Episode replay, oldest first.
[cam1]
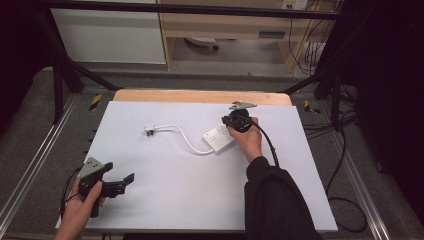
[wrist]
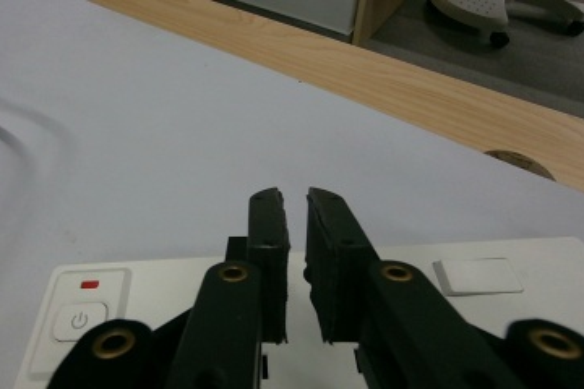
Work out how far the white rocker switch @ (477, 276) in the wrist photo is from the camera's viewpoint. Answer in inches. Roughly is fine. Looks like 5 inches.
